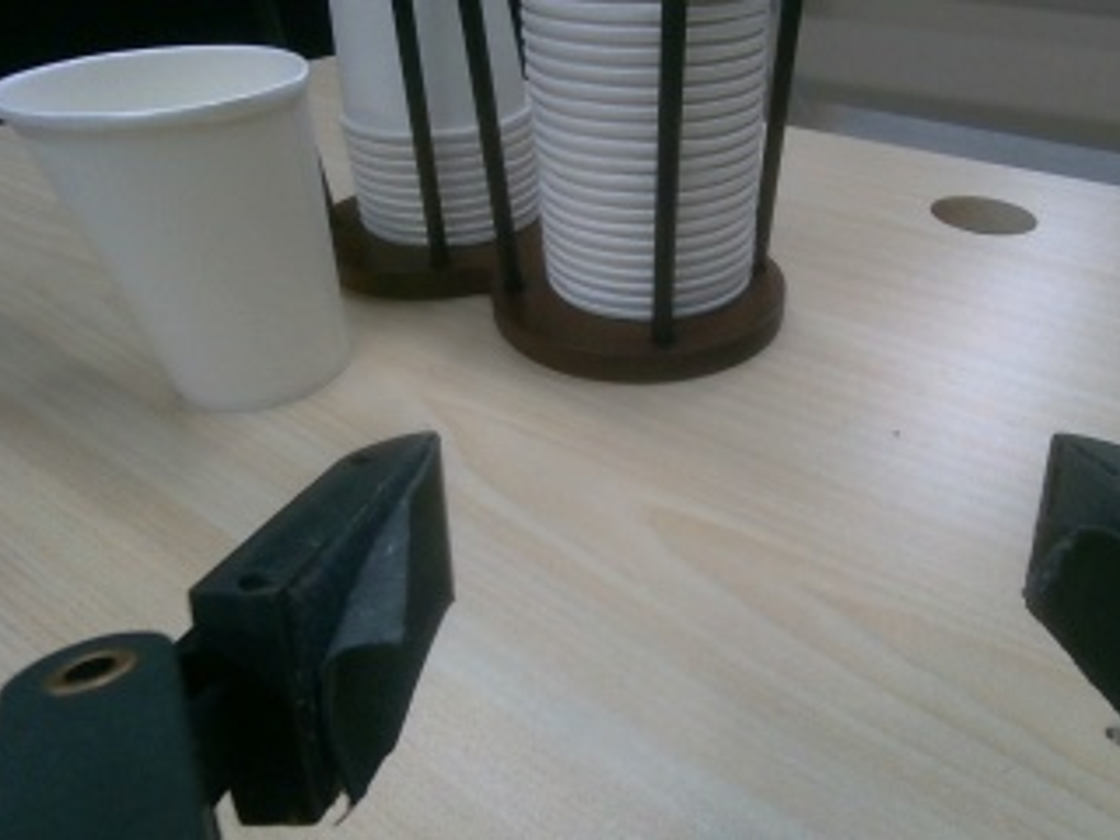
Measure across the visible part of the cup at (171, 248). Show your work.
Actual span ≈ 11.0 cm
Opposite edges: (141, 51), (195, 404)
Apparent span = √((195 − 141)² + (404 − 51)²) = 357 px
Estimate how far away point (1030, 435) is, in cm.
22.3
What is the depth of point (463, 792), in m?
0.138
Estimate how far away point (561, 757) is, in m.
0.143
